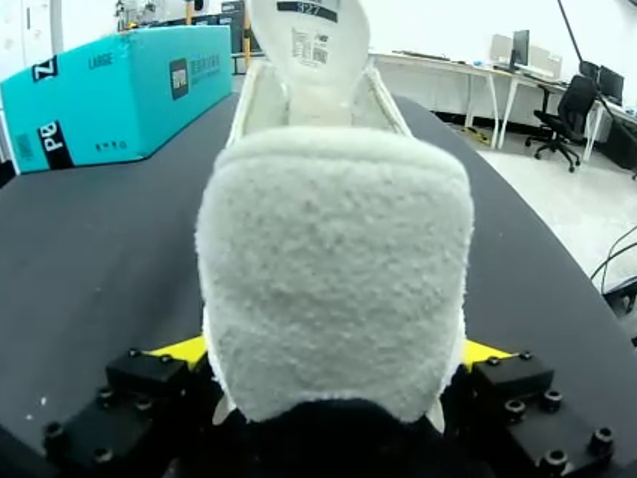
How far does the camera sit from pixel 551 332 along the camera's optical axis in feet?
0.47

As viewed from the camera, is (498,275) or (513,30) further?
(513,30)

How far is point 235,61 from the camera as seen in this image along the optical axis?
8.394ft

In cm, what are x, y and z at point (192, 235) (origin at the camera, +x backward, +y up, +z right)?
(-21.4, 0.2, -9.1)

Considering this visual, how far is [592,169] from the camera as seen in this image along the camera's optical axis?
241.4 cm

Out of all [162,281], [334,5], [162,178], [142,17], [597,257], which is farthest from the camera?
[142,17]

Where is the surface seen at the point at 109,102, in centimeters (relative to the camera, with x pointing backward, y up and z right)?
(-28.0, 15.4, -24.3)

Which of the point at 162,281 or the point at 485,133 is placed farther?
the point at 485,133

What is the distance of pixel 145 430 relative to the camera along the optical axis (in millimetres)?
51

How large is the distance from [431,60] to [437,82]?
0.78m

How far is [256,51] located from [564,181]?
2.87m

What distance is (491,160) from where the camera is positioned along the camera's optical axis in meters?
2.28

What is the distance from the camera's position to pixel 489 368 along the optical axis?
0.07 m

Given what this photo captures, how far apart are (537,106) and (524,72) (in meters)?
0.57

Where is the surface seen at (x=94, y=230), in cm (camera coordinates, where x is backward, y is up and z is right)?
(-21.6, 0.5, -18.8)

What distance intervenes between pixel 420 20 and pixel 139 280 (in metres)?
3.29

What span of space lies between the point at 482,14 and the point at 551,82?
1007 mm

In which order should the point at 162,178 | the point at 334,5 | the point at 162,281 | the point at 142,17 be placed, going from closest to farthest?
the point at 334,5, the point at 162,281, the point at 162,178, the point at 142,17

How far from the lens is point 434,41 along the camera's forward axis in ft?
8.28

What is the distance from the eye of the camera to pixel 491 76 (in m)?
2.25

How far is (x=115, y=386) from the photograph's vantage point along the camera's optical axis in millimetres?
64

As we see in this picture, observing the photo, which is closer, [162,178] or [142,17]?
[162,178]

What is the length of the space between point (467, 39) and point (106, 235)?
3.48 meters
